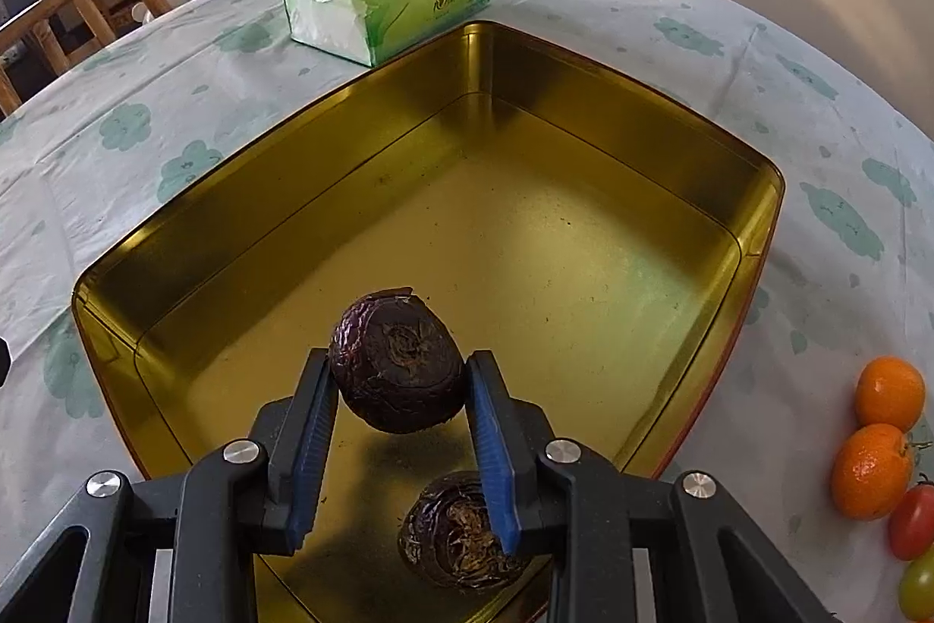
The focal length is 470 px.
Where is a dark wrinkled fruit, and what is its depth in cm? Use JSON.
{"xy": [396, 363], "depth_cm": 10.7}
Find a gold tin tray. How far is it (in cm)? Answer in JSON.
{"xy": [555, 214], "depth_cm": 20.2}
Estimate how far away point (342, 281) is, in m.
0.192
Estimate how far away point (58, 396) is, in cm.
16.7
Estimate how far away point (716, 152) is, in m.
0.166
